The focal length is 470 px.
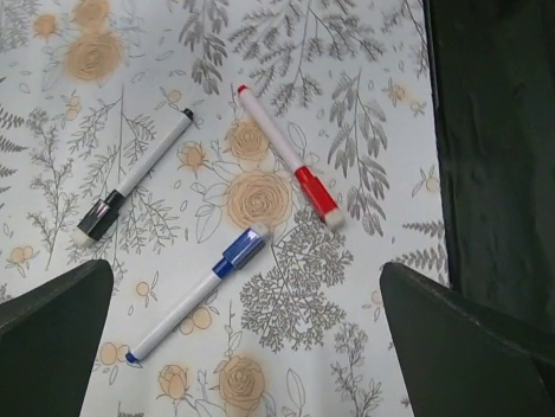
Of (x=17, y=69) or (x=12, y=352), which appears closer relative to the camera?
(x=12, y=352)

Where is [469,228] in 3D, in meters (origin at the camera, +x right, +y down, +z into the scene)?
(0.107, 0.011, 0.266)

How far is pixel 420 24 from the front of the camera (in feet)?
1.013

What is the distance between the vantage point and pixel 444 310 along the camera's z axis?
0.346 ft

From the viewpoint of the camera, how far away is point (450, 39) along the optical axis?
0.304 m

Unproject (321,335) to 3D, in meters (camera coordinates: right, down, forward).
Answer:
(0.024, 0.071, 0.258)

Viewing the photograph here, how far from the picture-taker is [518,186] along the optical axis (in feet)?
0.885

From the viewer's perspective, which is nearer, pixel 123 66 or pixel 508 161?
pixel 508 161

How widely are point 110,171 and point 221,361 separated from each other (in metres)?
0.145

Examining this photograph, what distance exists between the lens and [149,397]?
0.260 metres

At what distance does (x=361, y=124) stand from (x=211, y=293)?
0.138 meters

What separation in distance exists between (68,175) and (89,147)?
2.4 cm

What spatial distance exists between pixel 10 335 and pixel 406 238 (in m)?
0.222

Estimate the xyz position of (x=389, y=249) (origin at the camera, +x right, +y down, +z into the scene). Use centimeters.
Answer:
(6.4, 2.3, 26.8)

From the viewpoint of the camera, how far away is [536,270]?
255 millimetres

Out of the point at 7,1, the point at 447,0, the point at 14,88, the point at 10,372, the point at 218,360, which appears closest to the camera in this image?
the point at 10,372

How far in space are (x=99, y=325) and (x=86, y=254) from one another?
0.550 feet

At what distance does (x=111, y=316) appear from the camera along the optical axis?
0.276 m

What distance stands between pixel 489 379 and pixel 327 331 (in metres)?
0.177

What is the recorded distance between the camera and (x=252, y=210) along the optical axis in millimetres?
285

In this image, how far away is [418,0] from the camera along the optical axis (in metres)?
0.314

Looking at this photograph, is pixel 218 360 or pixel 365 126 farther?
pixel 365 126

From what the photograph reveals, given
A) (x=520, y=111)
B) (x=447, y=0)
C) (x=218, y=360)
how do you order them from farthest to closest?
(x=447, y=0) → (x=520, y=111) → (x=218, y=360)
